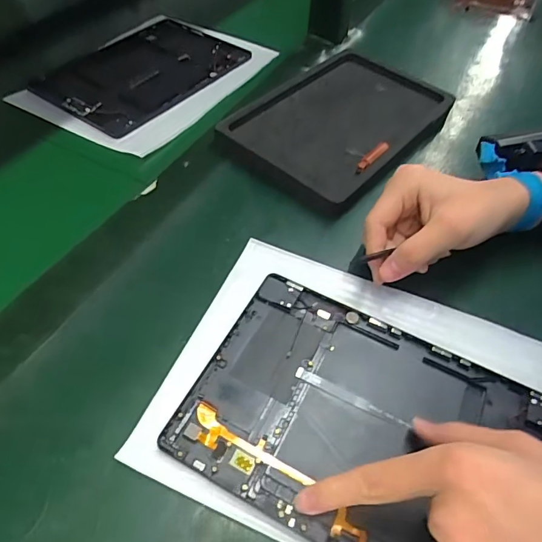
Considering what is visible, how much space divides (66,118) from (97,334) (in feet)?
0.922

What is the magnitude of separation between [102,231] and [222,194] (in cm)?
11.2

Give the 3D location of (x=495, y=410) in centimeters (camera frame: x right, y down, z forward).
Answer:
(15.4, 9.5, 30.7)

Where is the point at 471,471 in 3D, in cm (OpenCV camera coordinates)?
(9.4, 9.4, 20.9)

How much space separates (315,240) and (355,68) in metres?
0.262

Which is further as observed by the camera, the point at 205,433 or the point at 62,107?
the point at 62,107

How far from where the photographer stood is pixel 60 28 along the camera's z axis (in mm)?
650

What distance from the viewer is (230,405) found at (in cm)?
29.9

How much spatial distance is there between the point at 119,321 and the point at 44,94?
328 mm

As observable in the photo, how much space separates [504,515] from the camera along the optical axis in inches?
7.74

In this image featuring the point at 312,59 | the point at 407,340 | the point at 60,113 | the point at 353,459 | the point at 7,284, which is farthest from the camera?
the point at 312,59

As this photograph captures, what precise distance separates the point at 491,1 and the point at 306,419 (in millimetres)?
744

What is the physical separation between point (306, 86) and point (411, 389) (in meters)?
0.356

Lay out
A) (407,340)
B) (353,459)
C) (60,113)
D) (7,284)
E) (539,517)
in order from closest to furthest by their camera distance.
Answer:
(539,517)
(353,459)
(407,340)
(7,284)
(60,113)

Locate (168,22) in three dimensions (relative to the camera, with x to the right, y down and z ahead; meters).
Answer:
(-0.144, -0.347, 0.626)

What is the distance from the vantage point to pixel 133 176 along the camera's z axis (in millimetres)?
438

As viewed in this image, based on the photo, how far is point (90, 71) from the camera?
546 mm

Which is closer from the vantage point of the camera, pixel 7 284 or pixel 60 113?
pixel 7 284

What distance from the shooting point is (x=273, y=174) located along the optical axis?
0.423 meters

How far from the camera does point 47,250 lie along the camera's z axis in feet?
1.438

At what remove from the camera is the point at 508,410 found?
30.7cm

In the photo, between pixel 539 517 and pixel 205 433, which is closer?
pixel 539 517

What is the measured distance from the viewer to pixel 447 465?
21.4 centimetres
